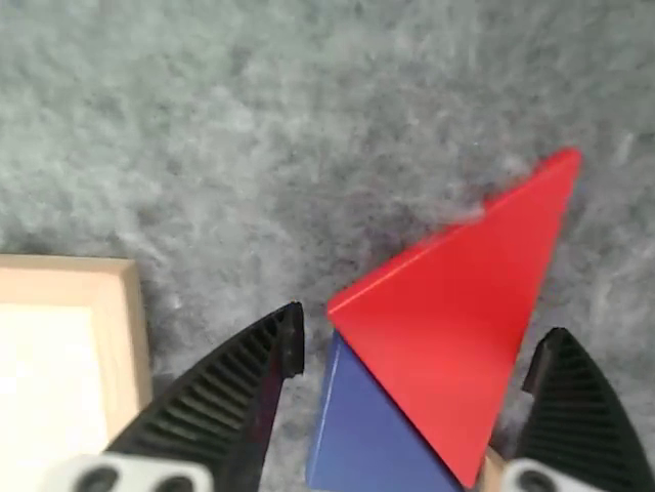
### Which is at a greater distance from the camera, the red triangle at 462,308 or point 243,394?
Between the red triangle at 462,308 and point 243,394, the object deeper in the scene is the red triangle at 462,308.

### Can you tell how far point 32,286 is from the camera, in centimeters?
In camera coordinates, point 32,286 has a depth of 12.5 cm.

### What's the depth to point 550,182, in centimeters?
Relative to the camera, point 550,182 sits at a depth of 11.4 cm.

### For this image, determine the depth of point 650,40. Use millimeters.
Looking through the camera, point 650,40 is about 107 mm away.

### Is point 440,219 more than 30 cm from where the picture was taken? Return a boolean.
False

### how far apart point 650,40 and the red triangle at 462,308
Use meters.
The distance from point 650,40 to the red triangle at 462,308 is 0.076 m.

